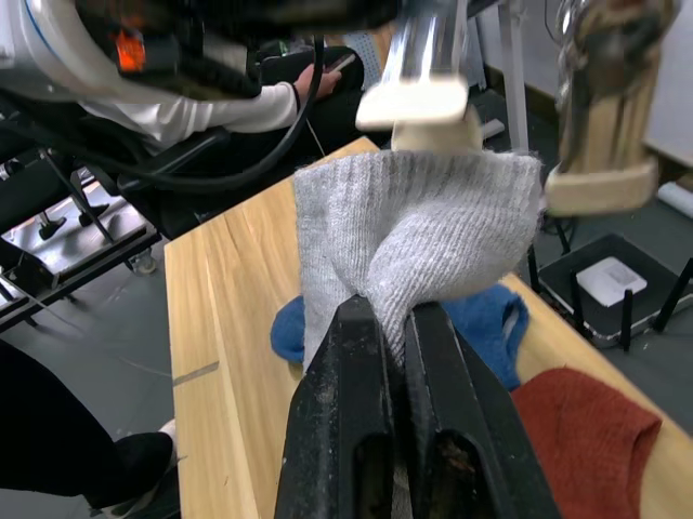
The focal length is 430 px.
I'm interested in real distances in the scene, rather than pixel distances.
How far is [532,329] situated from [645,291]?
2.506 ft

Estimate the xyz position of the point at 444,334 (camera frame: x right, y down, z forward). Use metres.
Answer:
(0.017, 0.014, 0.074)

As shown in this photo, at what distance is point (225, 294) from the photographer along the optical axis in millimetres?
431

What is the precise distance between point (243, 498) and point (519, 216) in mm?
273

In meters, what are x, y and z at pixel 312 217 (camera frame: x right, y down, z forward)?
(-0.009, -0.010, 0.111)

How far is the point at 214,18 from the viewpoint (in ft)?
0.41

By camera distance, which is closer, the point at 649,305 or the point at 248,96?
the point at 248,96

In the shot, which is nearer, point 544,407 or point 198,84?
point 198,84

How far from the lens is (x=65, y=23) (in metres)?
0.15

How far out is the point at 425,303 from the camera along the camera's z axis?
0.09 meters

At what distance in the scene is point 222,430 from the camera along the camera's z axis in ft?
1.05

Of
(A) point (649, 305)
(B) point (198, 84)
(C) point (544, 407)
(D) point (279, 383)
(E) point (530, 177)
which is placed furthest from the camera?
(A) point (649, 305)

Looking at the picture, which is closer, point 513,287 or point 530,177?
point 530,177

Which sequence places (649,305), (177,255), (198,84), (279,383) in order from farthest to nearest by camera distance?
(649,305)
(177,255)
(279,383)
(198,84)

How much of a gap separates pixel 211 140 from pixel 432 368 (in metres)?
0.90

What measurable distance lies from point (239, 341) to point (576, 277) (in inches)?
32.39

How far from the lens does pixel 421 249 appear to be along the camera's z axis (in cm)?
8.8

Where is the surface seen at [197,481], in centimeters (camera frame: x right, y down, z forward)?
(-10.5, 15.7, 29.5)

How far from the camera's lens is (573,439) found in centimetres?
23.2

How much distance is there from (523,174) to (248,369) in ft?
1.01

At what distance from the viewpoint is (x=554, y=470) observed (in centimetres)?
22.6

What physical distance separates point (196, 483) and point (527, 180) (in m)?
0.30

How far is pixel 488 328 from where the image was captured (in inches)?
11.42
